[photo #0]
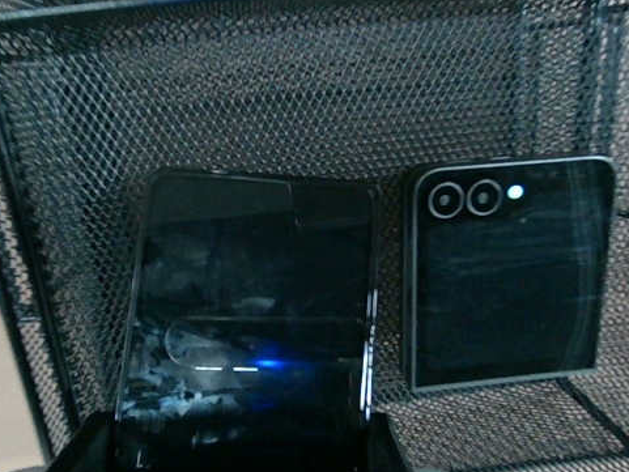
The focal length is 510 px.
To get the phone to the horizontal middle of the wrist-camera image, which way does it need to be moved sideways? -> Left
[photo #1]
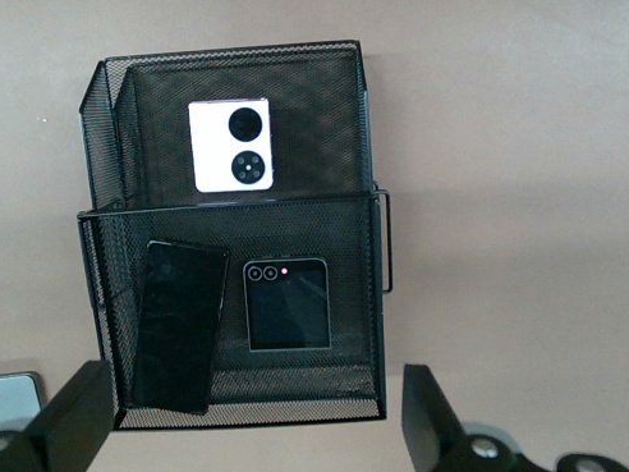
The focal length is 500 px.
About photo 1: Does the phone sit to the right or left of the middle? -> Left
